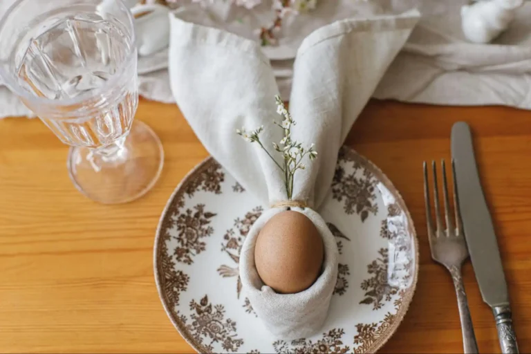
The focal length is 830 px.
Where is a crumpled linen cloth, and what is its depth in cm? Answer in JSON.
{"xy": [316, 110], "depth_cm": 60.3}
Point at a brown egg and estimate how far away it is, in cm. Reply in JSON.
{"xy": [289, 252], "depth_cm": 52.1}
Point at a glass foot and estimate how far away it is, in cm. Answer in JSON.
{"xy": [118, 166], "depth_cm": 64.4}
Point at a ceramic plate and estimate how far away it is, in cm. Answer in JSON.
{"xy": [220, 240], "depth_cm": 60.4}
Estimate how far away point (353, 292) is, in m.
0.581
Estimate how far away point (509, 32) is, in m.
0.668
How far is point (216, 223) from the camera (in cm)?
61.0
